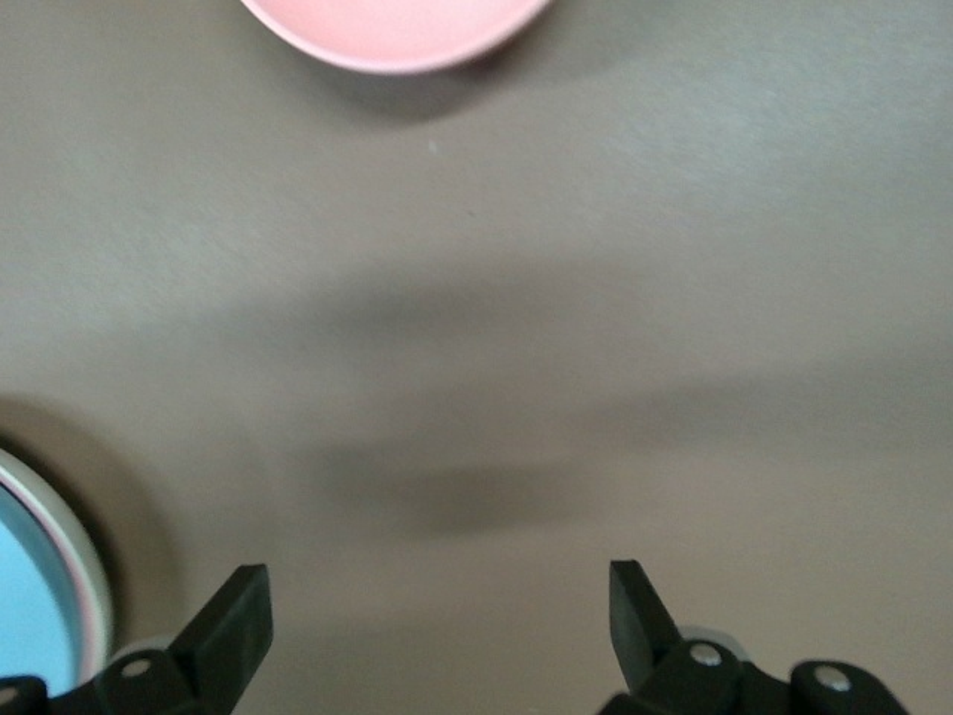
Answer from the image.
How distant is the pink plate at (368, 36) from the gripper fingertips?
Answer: approx. 18.1 cm
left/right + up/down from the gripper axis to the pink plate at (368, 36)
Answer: left: 2.8 cm, up: 16.8 cm
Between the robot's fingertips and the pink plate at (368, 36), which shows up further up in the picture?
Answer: the pink plate at (368, 36)
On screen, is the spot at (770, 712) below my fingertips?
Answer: yes
